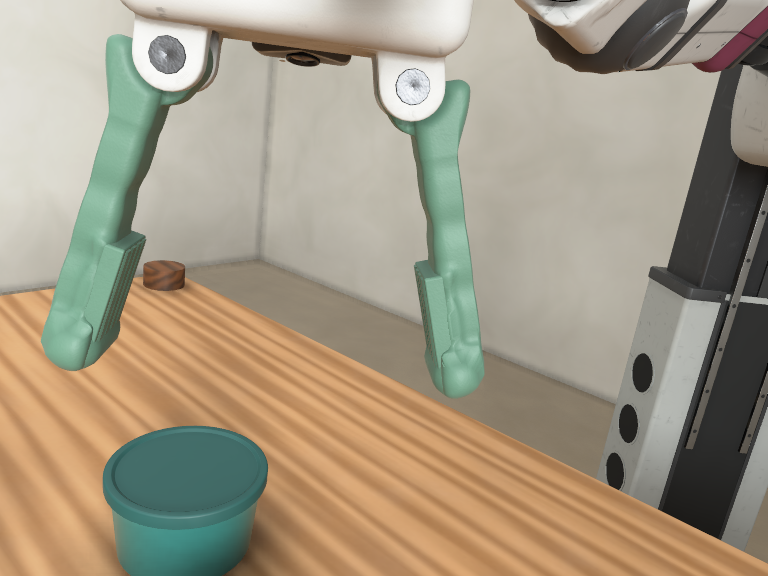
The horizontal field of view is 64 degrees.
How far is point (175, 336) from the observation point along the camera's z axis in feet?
2.463

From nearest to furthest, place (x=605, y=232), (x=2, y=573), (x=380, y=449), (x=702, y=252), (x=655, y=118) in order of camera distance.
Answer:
(x=2, y=573) → (x=380, y=449) → (x=702, y=252) → (x=655, y=118) → (x=605, y=232)

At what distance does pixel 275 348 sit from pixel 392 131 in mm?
2435

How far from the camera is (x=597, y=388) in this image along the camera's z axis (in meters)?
2.524

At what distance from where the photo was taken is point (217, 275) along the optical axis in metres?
3.429

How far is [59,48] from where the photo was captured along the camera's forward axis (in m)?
2.669

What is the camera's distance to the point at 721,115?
75.9cm

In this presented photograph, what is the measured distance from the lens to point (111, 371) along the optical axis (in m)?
0.644

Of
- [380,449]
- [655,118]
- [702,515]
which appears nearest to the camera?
[380,449]

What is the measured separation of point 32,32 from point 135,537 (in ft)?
9.361

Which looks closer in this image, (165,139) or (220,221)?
(165,139)

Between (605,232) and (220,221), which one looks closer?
(605,232)

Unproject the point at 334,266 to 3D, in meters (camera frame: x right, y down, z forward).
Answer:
(-0.278, -0.121, 3.431)

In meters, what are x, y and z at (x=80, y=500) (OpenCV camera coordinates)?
(-0.223, 0.156, 0.449)

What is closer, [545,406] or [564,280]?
[545,406]

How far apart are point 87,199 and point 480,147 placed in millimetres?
2673

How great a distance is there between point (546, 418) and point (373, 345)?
0.834 meters

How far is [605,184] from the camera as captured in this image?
2.385 m

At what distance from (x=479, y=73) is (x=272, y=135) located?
1.434m

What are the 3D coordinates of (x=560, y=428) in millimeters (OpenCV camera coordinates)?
(643, 512, 2224)

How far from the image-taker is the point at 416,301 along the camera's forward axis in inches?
121.37

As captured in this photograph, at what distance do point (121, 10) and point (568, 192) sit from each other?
2184 mm

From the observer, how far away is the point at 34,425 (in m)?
0.532
